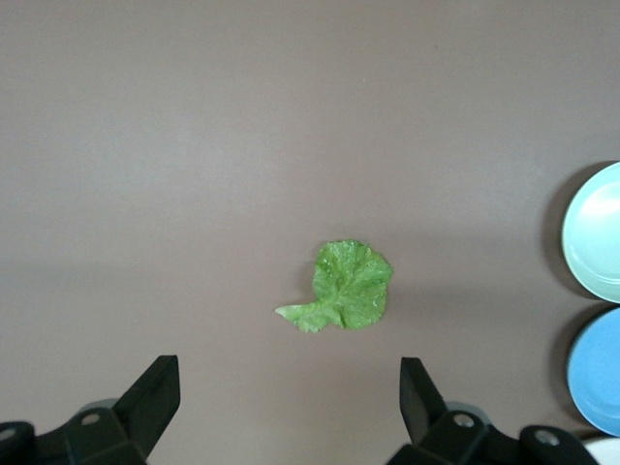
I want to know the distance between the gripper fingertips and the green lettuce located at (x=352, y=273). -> 370 mm.
